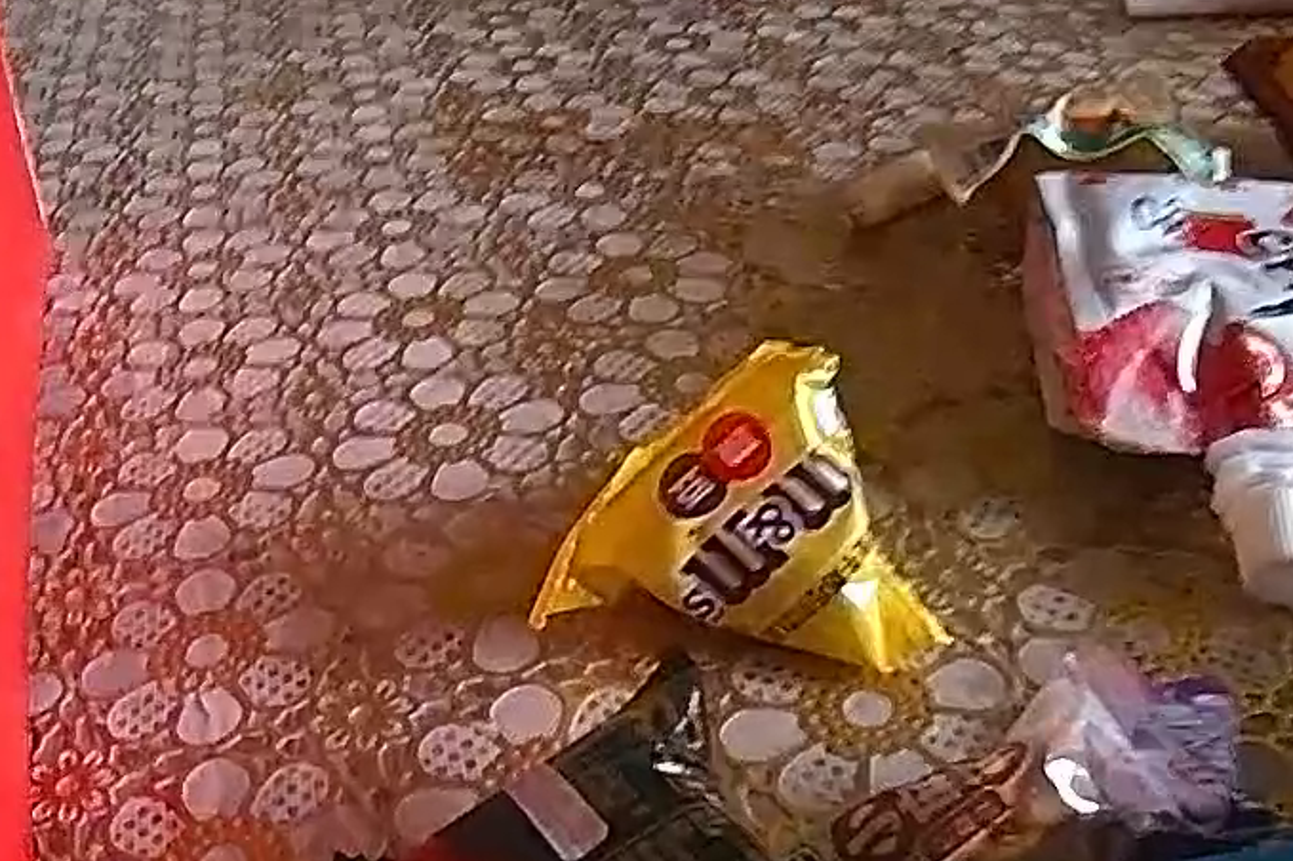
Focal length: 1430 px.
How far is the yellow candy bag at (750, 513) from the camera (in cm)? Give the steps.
Actual span ≈ 4.4 cm
Opposite edges: (732, 638), (777, 342)
Apparent span = √((777 − 732)² + (638 − 342)²) = 299 px
Depth = focal length × actual span ÷ apparent span = 1430 × 4.4 ÷ 299 = 21.0 cm
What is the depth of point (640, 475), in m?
0.203
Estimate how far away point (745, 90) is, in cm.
38.3
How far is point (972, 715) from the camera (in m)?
0.207
